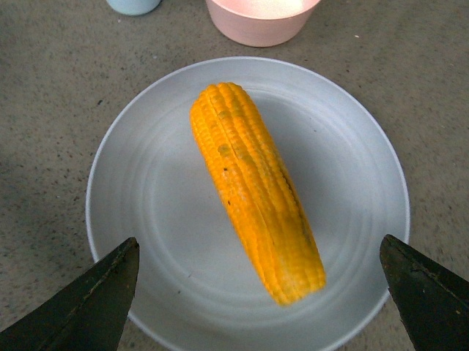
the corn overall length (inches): 6
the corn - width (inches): 2
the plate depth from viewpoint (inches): 9
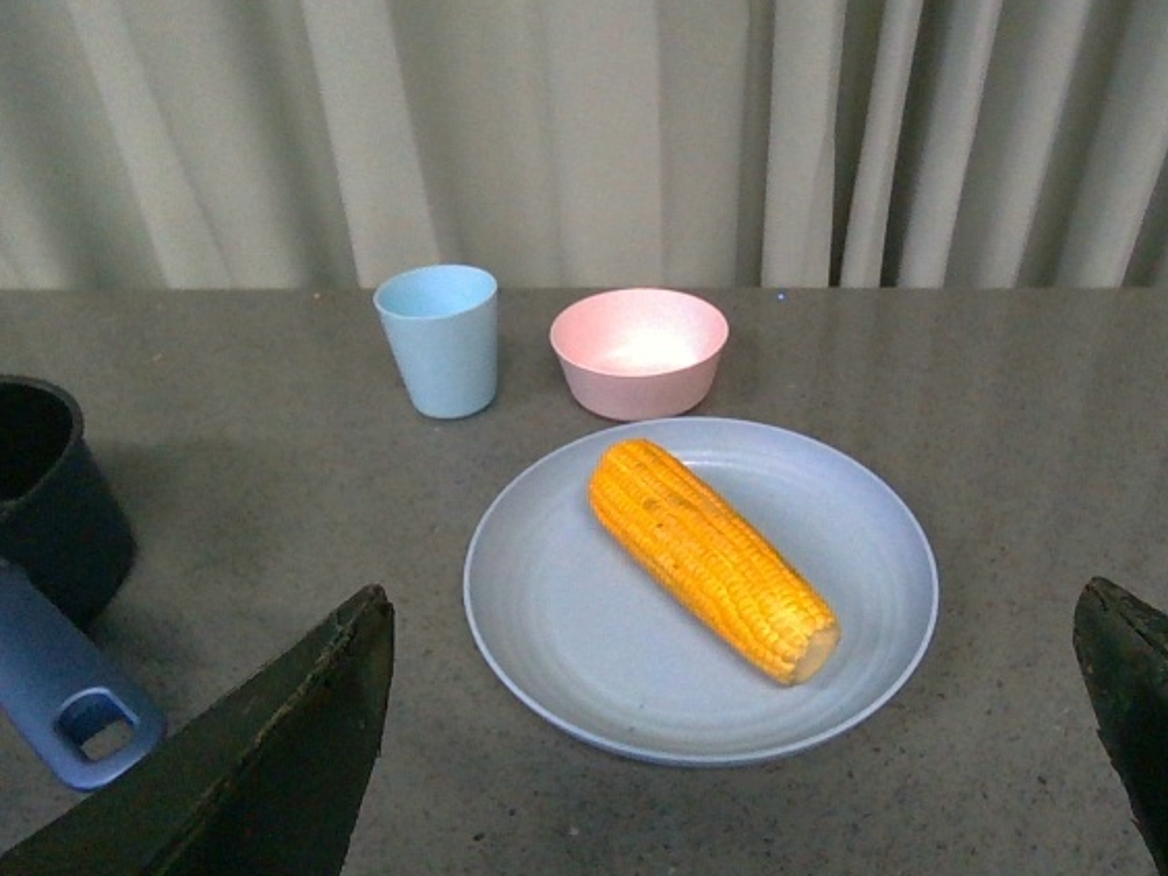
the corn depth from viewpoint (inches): 15
